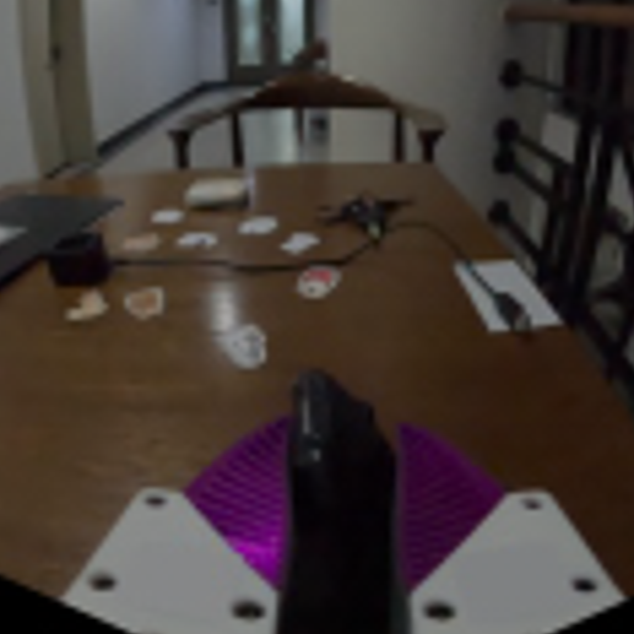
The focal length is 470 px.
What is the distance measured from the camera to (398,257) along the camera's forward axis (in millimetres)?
416

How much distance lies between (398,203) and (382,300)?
0.668 feet

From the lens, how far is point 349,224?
0.478 m

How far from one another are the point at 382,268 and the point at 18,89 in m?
2.819

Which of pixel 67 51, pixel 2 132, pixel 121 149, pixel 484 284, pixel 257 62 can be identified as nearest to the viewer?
pixel 484 284

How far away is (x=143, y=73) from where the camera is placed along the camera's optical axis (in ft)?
13.262

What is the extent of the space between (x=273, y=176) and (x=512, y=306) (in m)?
0.395

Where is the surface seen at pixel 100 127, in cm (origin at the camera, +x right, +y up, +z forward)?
(-179.1, 147.2, 334.5)

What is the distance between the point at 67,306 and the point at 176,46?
5.741m

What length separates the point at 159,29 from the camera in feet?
13.911

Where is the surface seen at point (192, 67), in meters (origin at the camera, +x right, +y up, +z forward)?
(-1.750, 3.315, 5.651)

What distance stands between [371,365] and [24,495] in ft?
0.727

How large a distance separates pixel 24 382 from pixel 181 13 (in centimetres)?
603.0

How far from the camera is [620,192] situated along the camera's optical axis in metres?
2.144

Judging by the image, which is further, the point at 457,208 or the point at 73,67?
the point at 73,67

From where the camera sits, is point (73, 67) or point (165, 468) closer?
point (165, 468)

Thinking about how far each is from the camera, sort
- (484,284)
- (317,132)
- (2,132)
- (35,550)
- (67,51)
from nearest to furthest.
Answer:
(35,550) → (484,284) → (2,132) → (67,51) → (317,132)

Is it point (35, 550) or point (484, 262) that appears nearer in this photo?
point (35, 550)

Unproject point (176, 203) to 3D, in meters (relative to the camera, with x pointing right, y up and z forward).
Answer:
(-0.172, 0.133, 0.545)

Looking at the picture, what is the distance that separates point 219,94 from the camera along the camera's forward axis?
567.4cm

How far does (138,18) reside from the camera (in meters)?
3.655

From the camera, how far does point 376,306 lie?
1.149 feet

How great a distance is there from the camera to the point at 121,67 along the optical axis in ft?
11.571
